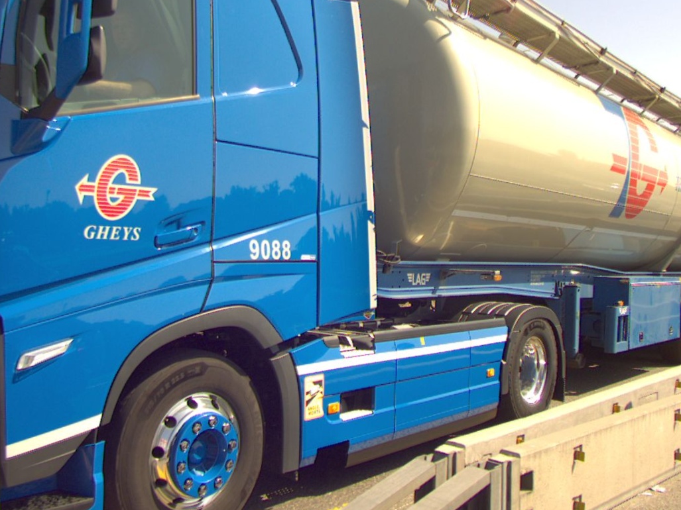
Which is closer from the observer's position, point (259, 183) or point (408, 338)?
point (259, 183)

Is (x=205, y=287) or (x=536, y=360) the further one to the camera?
(x=536, y=360)

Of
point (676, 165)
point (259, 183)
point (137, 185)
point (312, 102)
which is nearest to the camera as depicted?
point (137, 185)

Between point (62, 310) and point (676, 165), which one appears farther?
point (676, 165)

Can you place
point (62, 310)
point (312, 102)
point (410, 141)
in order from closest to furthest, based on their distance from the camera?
point (62, 310) < point (312, 102) < point (410, 141)

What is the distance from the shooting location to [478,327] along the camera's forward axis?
539 centimetres

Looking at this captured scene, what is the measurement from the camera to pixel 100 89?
2.86 m

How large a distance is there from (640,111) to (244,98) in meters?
7.02

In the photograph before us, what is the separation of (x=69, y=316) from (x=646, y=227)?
801 cm

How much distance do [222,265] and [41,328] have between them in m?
0.97

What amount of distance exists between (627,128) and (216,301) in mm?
6269

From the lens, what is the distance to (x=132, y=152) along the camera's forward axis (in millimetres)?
2974

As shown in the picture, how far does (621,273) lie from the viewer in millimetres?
9511

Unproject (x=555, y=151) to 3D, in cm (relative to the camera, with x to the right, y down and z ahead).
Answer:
(200, -93, 644)

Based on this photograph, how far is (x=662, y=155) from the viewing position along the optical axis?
29.1 ft

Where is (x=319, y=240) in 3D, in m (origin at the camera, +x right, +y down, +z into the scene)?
(-0.13, -0.08, 3.95)

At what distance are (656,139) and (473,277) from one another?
3.76 meters

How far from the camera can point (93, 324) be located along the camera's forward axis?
284 cm

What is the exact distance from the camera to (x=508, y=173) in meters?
5.85

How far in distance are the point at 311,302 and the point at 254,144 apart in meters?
0.95

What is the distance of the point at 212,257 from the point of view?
3.35 m

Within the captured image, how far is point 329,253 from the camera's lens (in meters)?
4.01

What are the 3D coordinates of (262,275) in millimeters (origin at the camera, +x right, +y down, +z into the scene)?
(-434, 109, 3589)
